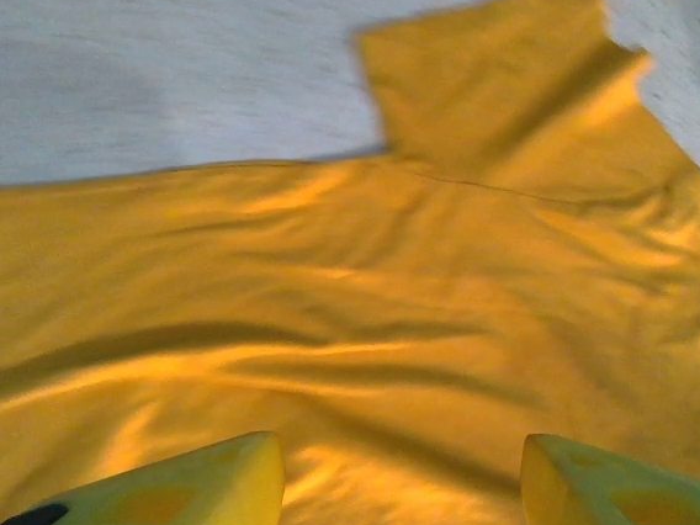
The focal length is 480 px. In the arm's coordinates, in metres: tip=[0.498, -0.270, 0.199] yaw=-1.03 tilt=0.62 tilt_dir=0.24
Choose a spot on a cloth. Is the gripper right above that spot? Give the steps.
Cloth: at (452, 295)
Where the gripper would land: (337, 381)
Error right in the picture ≈ 0.066 m
Error up in the picture ≈ 0.049 m
Picture right, in the arm's axes = (cos(yaw), sin(yaw)) = (cos(-1.03), sin(-1.03)) = (0.515, -0.857)
Picture up, in the arm's axes = (-sin(yaw), cos(yaw)) = (0.857, 0.515)
Move = error right · picture right + error up · picture up = 0.066 · (0.515, -0.857) + 0.049 · (0.857, 0.515) = (0.076, -0.031) m
Target = tip + move = (0.498, -0.270) + (0.076, -0.031) = (0.574, -0.301) m
Length of the move = √(0.076² + (-0.031)²) = 0.082 m
Lined up (within 0.02 m)? 0.082 ≥ 0.02, so no
